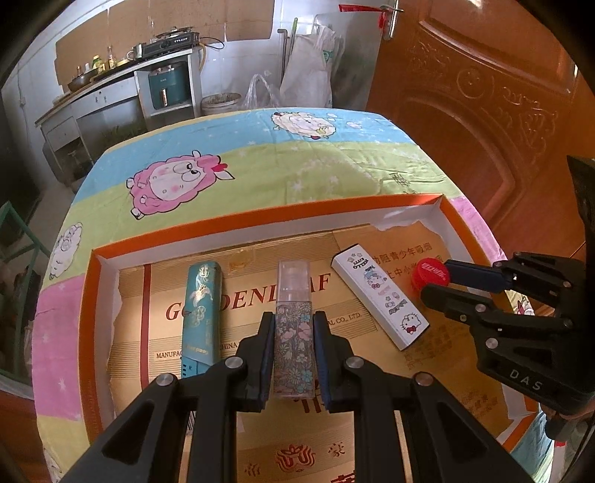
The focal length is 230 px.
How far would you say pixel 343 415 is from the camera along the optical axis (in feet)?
0.345

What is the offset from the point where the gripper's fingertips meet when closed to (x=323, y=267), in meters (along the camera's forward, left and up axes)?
(0.028, -0.020, 0.030)

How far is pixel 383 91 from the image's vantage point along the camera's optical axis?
1.968 ft

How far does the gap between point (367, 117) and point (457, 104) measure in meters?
0.304

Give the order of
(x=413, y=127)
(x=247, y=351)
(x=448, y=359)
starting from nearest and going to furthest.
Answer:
(x=247, y=351)
(x=448, y=359)
(x=413, y=127)

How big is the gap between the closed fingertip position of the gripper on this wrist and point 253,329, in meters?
0.026

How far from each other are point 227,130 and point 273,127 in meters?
0.064

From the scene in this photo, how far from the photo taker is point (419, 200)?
17.4 cm

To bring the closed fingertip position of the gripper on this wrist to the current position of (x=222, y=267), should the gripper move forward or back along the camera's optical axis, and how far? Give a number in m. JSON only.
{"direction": "forward", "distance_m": 0.022}

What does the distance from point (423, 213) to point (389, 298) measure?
0.102 metres

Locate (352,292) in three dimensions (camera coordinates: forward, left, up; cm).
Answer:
(14.9, -3.8, -2.2)

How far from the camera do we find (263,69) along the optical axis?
1239mm

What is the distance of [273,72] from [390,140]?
1.567 m

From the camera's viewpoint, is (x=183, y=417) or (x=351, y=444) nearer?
(x=183, y=417)

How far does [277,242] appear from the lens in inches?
6.59

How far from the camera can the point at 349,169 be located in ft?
0.770

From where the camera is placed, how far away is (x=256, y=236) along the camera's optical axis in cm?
16.0

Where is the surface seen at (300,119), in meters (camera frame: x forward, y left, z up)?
(0.305, -0.008, 0.218)

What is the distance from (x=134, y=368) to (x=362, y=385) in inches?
5.25

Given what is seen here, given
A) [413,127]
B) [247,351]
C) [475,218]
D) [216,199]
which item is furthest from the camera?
[413,127]

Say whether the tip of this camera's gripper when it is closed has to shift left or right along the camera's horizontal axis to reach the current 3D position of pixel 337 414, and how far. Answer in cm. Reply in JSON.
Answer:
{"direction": "right", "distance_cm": 2.4}

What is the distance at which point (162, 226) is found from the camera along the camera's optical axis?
175 millimetres

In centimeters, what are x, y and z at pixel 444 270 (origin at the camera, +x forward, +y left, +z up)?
(14.5, -11.2, -0.8)

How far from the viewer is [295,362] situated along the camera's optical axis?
0.340 ft

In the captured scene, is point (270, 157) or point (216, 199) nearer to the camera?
point (216, 199)

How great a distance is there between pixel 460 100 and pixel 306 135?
0.464m

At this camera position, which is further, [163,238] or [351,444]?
[163,238]
